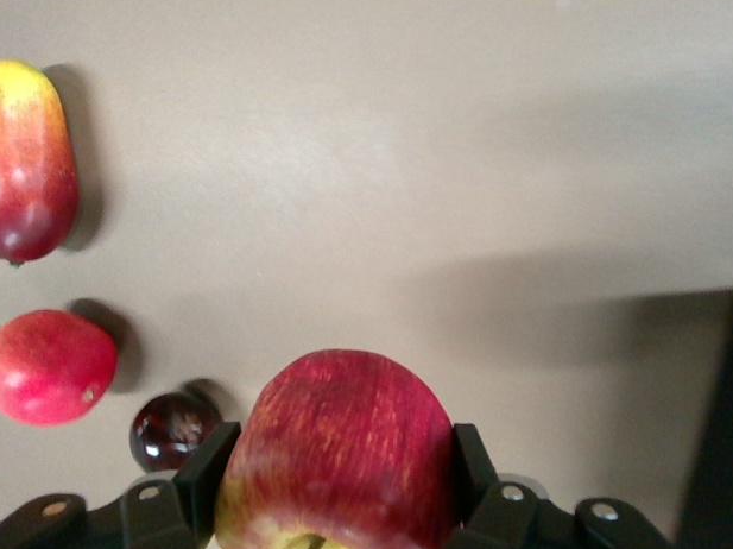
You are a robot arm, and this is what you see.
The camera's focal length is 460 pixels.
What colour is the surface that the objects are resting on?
The surface is a pale greyish beige.
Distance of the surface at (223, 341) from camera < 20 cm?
no
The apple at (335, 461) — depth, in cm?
10.6 cm
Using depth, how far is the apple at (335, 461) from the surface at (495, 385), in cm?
21.0 cm
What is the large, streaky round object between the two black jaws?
An apple
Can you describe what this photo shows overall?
Several pieces of fruit, or fruit-like objects, rest on a plain, pale surface. The black jaws of a gripper reach in from the bottom edge around one of them. Soft shadows fall across the surface, and a dark shape stands at the right edge.
